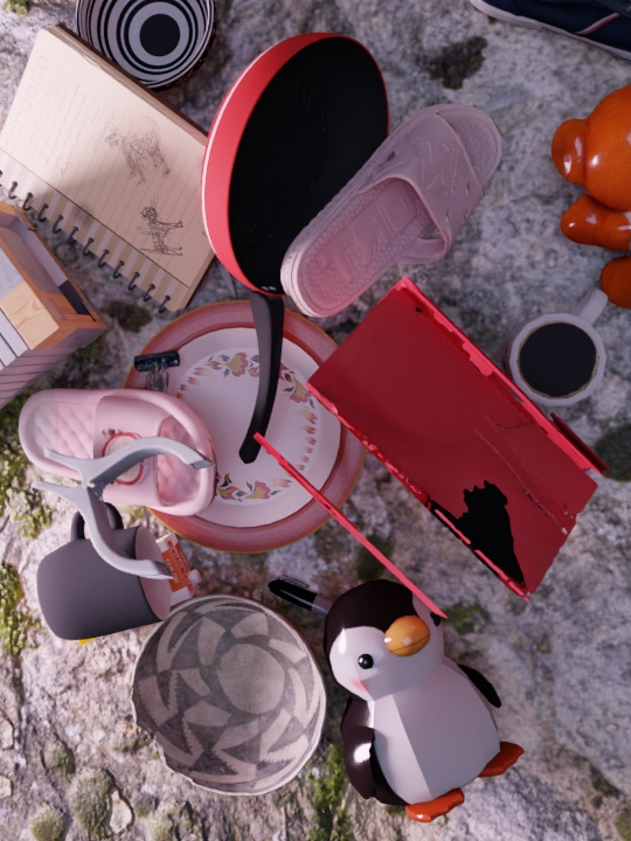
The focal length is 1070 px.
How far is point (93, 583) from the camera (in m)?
0.897
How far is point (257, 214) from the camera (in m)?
0.856
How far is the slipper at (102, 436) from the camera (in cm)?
95.2
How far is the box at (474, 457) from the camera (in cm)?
80.0
